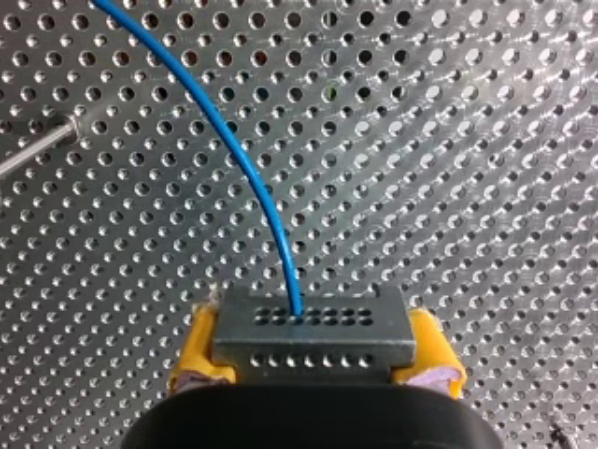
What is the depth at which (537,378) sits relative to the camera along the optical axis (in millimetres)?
404

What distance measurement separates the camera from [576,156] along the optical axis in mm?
334

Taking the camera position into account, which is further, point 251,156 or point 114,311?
point 114,311

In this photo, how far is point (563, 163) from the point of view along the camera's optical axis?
0.339 m

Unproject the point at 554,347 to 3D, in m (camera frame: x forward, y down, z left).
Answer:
(0.391, 0.086, -0.178)

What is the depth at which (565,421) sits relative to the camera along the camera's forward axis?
418 mm

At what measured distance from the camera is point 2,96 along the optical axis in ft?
1.142

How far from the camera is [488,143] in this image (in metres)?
0.334

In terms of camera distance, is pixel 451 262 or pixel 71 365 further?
pixel 71 365

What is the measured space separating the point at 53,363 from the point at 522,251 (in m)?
0.349

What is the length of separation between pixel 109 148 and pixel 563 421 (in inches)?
14.86

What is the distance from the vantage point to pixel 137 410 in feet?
1.457

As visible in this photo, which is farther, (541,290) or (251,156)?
(541,290)

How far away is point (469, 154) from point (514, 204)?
0.146ft

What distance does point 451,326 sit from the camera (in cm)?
39.0

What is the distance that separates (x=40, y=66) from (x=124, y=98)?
50 mm

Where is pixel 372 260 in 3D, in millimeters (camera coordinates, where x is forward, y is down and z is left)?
(378, 25, -50)
